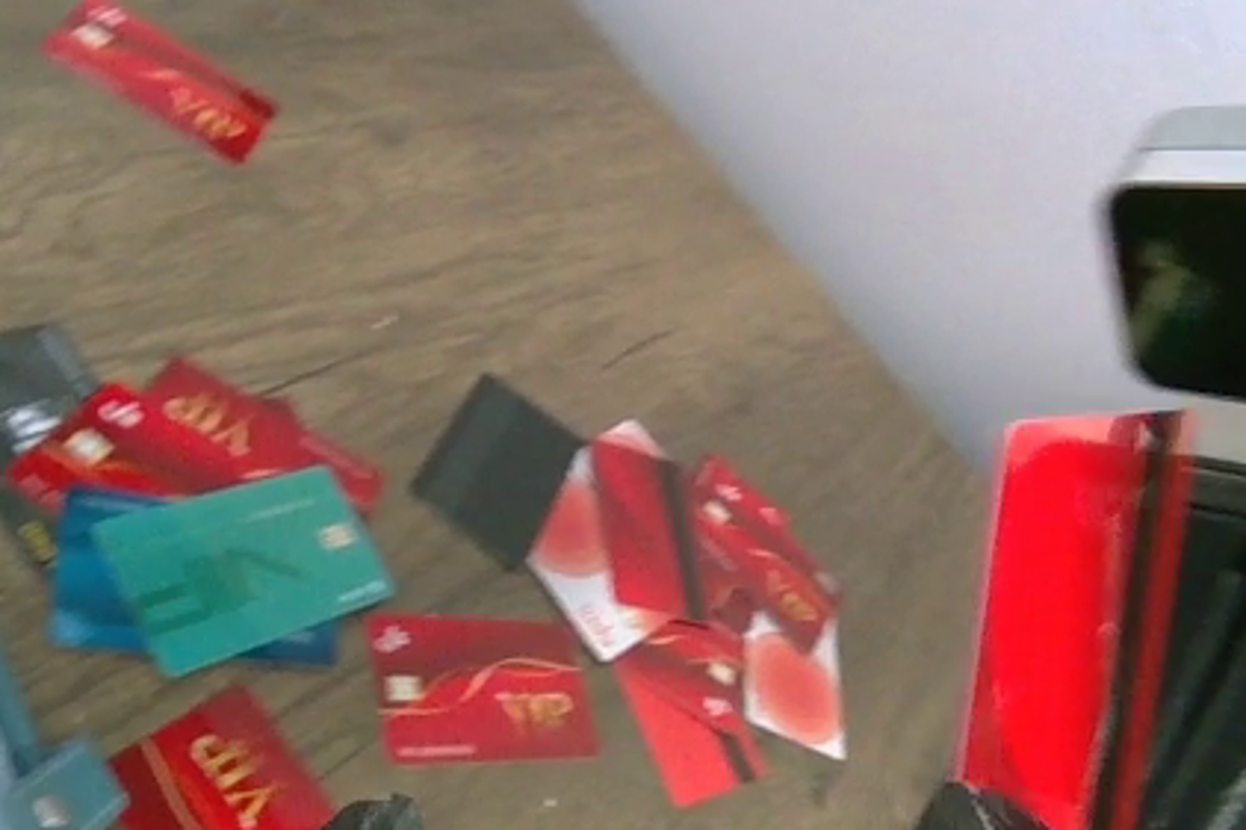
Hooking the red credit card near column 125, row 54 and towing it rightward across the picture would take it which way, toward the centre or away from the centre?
toward the centre

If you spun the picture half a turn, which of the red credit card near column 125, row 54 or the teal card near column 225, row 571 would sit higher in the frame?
the teal card

